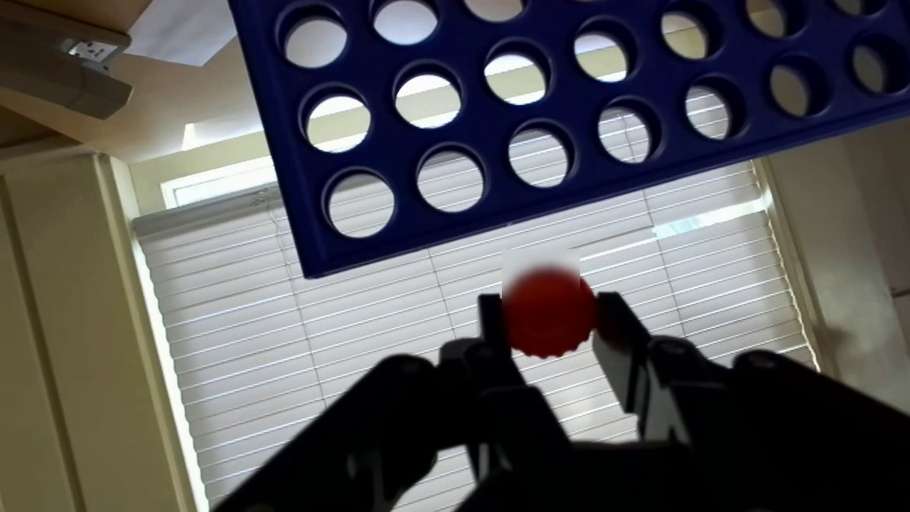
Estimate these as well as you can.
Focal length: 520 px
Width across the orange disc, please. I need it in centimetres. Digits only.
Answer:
2.9
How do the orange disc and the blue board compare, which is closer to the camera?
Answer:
orange disc
